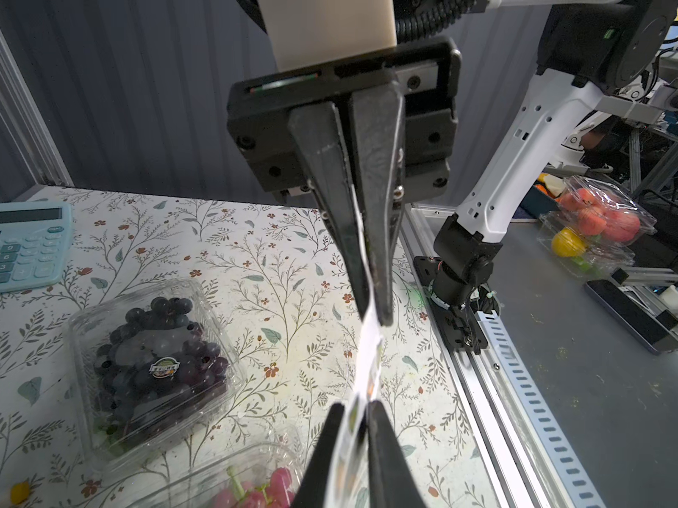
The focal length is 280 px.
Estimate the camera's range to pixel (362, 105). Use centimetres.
Around 10.9 cm.
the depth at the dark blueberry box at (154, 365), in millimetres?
Maybe 288 mm.
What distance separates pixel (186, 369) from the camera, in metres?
It's 0.295 m away.
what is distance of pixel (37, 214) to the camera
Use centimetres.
47.2 cm or so.
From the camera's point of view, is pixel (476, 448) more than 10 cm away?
Yes
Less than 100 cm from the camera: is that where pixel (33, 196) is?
Yes
